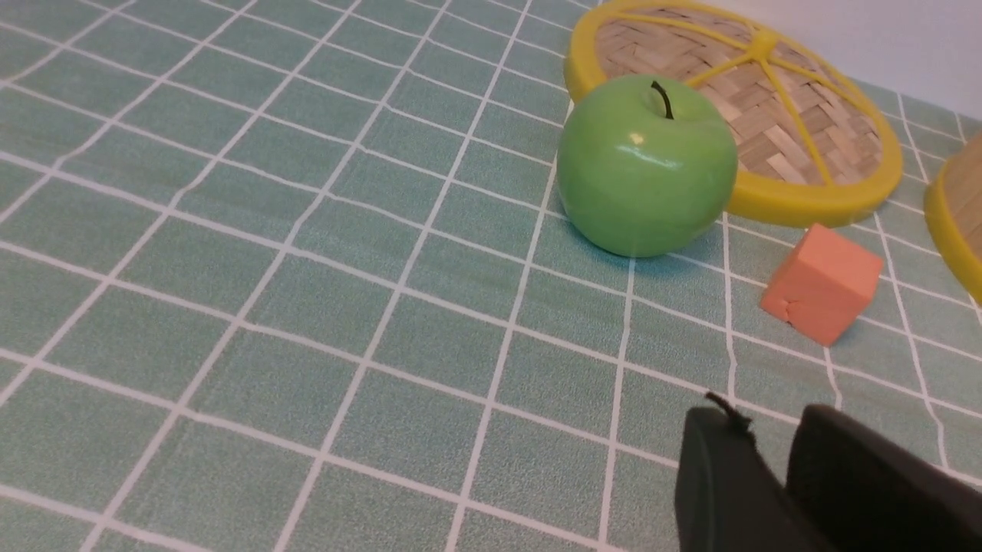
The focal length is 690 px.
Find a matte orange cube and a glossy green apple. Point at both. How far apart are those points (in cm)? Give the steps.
Matte orange cube: pixel (820, 284), depth ≈ 30.6 cm
Glossy green apple: pixel (644, 165), depth ≈ 28.4 cm
Gap across the image ≈ 9.5 cm
Depth gap = 30.6 − 28.4 = 2.2 cm
Distance = √(gap across the image² + depth gap²) = √(9.5² + 2.2²) = 9.8 cm
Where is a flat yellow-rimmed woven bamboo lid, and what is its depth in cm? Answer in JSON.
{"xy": [775, 107], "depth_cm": 40.4}
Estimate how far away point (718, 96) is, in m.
0.398
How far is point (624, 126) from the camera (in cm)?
28.7
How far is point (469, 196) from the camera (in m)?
0.331
